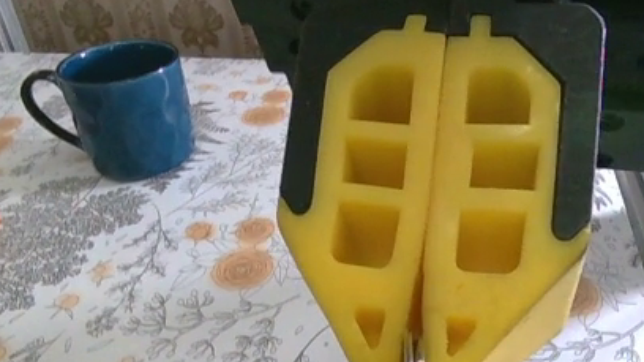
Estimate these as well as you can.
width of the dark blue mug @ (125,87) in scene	5 inches
